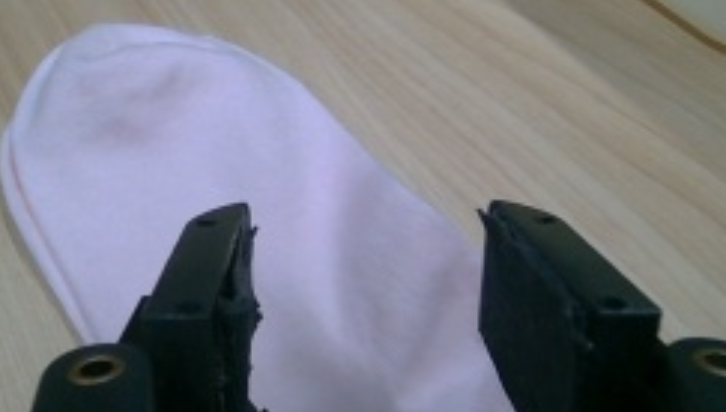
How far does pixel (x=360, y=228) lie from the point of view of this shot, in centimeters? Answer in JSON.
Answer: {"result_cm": 15.8}
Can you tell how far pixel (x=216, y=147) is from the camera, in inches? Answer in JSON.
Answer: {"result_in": 6.6}
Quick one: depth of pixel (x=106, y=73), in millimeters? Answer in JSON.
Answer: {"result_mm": 179}
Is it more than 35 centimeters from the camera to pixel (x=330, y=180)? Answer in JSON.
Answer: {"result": false}
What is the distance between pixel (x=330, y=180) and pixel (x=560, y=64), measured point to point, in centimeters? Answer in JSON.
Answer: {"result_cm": 8.9}
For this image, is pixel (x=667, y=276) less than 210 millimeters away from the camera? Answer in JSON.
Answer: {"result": true}
